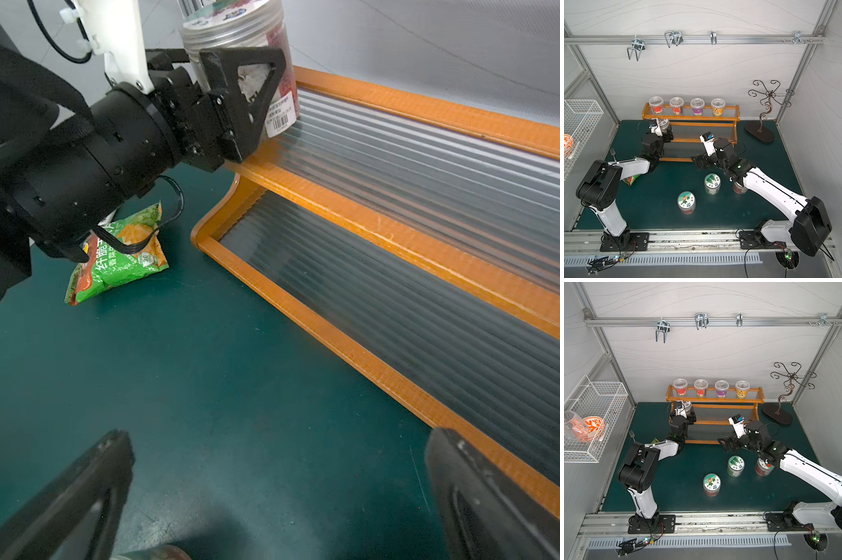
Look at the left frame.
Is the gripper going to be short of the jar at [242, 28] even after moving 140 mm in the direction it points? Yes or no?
Yes.
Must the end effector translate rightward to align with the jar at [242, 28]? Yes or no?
No.
